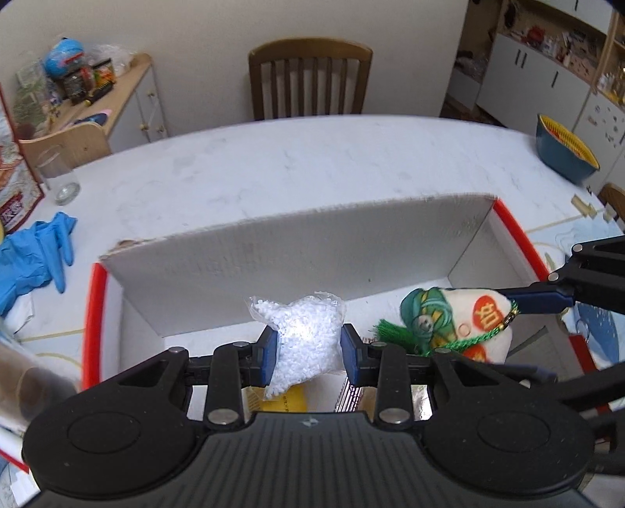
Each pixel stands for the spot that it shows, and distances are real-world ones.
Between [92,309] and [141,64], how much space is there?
3.120ft

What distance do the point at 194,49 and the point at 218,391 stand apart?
1.060m

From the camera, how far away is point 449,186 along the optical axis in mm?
362

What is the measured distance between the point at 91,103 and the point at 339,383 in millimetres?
772

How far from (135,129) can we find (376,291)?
2.116ft

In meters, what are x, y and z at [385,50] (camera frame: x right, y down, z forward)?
(0.306, -0.839, 0.916)

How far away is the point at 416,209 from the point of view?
0.589 feet

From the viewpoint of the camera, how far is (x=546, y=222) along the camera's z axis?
1.121 ft

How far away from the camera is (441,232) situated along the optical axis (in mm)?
204

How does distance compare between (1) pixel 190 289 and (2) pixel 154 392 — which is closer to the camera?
(2) pixel 154 392

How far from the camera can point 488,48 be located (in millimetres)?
1765

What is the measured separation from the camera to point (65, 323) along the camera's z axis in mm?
215

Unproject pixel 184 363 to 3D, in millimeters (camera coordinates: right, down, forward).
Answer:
(-41, 34, 87)

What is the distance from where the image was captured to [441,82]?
1086 mm

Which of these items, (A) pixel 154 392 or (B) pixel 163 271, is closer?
(A) pixel 154 392

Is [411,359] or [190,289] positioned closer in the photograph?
[411,359]

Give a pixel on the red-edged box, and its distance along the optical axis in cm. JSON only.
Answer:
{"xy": [305, 250], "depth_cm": 18.4}

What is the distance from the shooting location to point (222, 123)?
100.7cm

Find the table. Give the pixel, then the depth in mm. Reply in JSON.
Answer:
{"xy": [313, 164], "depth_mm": 367}
